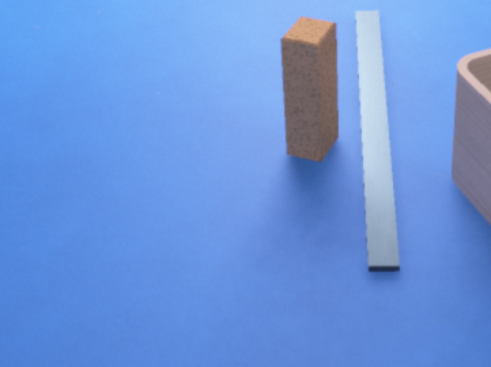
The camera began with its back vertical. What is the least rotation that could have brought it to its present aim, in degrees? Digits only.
37
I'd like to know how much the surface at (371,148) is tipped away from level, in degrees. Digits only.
0
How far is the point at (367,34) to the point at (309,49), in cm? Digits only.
12
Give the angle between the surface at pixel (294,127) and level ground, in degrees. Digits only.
90
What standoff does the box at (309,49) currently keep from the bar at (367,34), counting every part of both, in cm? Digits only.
1
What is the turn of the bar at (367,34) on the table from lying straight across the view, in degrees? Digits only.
87
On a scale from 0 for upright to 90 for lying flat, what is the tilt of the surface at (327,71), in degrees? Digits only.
0
